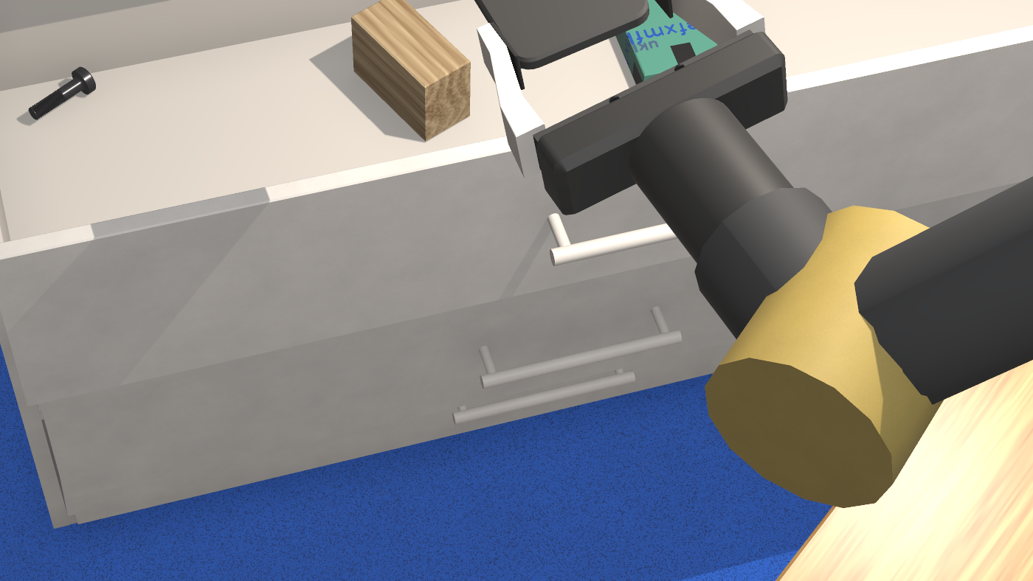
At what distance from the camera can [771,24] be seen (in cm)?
154.1

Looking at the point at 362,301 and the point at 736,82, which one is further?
the point at 362,301

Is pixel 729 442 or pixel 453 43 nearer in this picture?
pixel 729 442

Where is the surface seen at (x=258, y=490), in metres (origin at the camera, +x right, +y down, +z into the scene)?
(-0.229, 0.178, 1.897)

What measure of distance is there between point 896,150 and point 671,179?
492 millimetres

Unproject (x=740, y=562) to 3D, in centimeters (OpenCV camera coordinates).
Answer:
(19.5, 23.8, 186.6)

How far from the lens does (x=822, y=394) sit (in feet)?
2.727

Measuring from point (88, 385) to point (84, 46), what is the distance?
270 millimetres

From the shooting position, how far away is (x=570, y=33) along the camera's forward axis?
3.318 ft

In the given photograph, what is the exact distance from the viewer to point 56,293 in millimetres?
1252

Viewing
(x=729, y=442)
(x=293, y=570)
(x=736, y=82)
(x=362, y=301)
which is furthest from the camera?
(x=293, y=570)

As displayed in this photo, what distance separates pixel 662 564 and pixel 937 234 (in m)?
1.059

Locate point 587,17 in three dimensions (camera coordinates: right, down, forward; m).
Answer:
(0.034, -0.130, 1.016)

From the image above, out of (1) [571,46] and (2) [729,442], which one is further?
(1) [571,46]

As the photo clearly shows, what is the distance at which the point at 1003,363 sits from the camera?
0.832m

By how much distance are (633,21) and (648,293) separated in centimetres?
68.9

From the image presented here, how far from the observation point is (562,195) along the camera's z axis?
961 mm

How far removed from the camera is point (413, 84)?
4.700 ft

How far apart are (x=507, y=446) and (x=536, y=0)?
3.105 feet

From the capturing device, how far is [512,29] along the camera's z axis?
1.018m

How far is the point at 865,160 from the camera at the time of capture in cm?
138.6

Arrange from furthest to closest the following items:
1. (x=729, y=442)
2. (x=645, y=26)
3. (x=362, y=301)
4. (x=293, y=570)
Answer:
(x=293, y=570) → (x=645, y=26) → (x=362, y=301) → (x=729, y=442)

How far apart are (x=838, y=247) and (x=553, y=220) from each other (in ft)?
1.547
